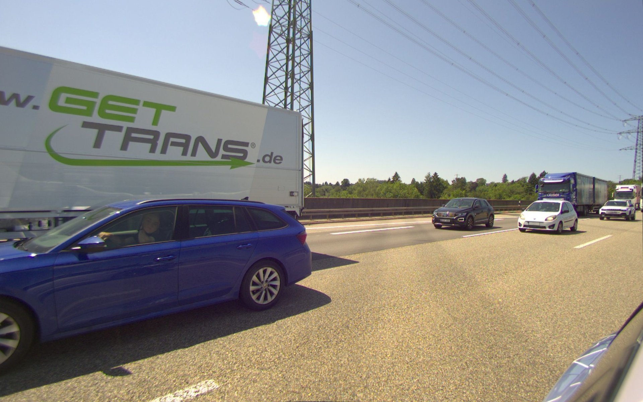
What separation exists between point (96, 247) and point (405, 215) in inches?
927

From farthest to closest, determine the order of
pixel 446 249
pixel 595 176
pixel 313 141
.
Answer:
pixel 313 141 → pixel 595 176 → pixel 446 249

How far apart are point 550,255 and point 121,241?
9.91 metres

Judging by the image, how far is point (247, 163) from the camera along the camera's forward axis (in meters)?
7.70

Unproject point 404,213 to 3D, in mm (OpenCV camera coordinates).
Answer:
(6962, 1273, 26424)

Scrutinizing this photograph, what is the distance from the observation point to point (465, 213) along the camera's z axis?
51.0ft

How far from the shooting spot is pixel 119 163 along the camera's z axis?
6.00 m

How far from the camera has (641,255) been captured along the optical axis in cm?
881

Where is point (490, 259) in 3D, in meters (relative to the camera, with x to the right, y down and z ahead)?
(4.26, 1.47, 8.16)

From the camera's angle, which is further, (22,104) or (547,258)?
(547,258)

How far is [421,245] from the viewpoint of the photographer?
10.3m

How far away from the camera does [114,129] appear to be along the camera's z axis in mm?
5934

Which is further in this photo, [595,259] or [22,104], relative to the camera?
[595,259]

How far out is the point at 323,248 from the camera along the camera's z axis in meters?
9.80

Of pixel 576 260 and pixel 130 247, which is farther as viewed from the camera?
pixel 576 260

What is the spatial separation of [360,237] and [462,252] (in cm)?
405

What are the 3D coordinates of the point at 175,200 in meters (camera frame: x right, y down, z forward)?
(-1.69, 0.04, 3.97)

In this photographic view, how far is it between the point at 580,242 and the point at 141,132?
1370 centimetres

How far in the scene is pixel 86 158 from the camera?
5681 mm

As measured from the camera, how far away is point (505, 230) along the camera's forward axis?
15.2 m

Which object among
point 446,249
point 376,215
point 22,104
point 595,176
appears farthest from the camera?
point 595,176

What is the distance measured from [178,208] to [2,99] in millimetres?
3667

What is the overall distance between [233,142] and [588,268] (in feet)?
26.7
